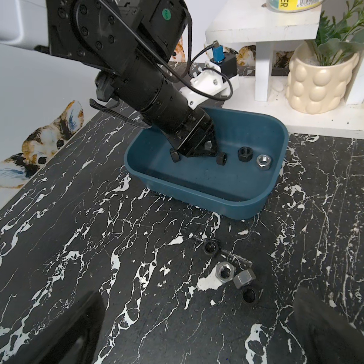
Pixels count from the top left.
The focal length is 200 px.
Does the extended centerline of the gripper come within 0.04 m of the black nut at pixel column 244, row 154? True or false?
False
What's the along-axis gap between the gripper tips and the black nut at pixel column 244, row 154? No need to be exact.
About 29 cm
